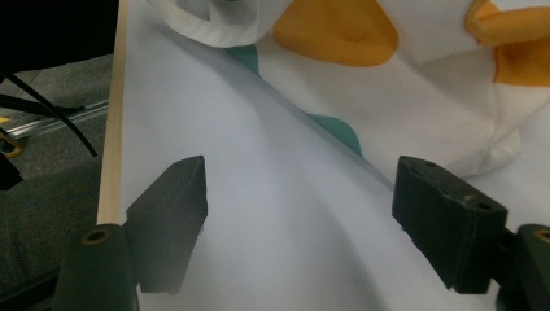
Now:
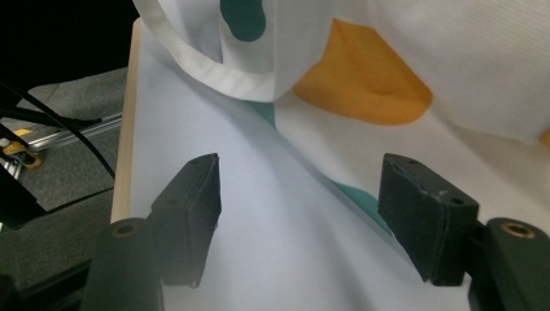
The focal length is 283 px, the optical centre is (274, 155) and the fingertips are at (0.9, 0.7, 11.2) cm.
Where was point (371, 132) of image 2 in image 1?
[346, 74]
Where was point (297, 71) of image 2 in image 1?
[273, 16]
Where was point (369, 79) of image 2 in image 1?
[343, 27]
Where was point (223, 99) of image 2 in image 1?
[211, 54]
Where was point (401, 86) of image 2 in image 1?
[372, 32]
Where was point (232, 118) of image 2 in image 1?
[220, 72]
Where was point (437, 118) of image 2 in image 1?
[403, 59]
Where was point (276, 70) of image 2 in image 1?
[258, 19]
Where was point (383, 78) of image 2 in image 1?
[356, 25]
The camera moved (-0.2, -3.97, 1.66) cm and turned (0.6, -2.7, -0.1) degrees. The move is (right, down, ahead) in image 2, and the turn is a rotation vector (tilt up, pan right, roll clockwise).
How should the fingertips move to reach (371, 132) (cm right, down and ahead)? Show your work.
In image 1: (346, 74)
Lens distortion: small
With the camera's turn undone = (346, 74) rotated by (-0.6, 2.7, 0.1) degrees = (360, 76)
Parallax in y = 76 - 132 = -56 px
Pixels from centre = 76 - 155 = -79 px
Depth = (focal length * move down - pixels from centre * move ahead) / parallax = (283 * (-3.97) - (-79) * 1.66) / (-56) = (-1123.51 - (-131.14)) / (-56) = -992.37 / (-56) = 17.7 cm
Right of the camera = (x - centre x) * depth / focal length = (371 - 274) * 17.7 / 283 = 6.1 cm
Down from the camera = (y - centre y) * depth / focal length = (132 - 155) * 17.7 / 283 = -1.4 cm
Offset = (right, down, depth) - fingertips = (6.1, -1.4, 17.7) - (0.9, 0.7, 11.2) = (5.2, -2.1, 6.5) cm
If I closed now, would that point be between the fingertips? no
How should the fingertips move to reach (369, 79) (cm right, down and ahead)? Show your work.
In image 1: (343, 27)
Lens distortion: small
With the camera's turn undone = (343, 27) rotated by (-0.6, 2.7, 0.1) degrees = (357, 29)
Parallax in y = 29 - 79 = -50 px
Pixels from centre = 29 - 155 = -126 px
Depth = (focal length * move down - pixels from centre * move ahead) / parallax = (283 * (-3.97) - (-126) * 1.66) / (-50) = (-1123.51 - (-209.16)) / (-50) = -914.35 / (-50) = 18.3 cm
Right of the camera = (x - centre x) * depth / focal length = (369 - 274) * 18.3 / 283 = 6.1 cm
Down from the camera = (y - centre y) * depth / focal length = (79 - 155) * 18.3 / 283 = -4.9 cm
Offset = (right, down, depth) - fingertips = (6.1, -4.9, 18.3) - (0.9, 0.7, 11.2) = (5.2, -5.6, 7.1) cm
If I closed now, would that point be between the fingertips? no
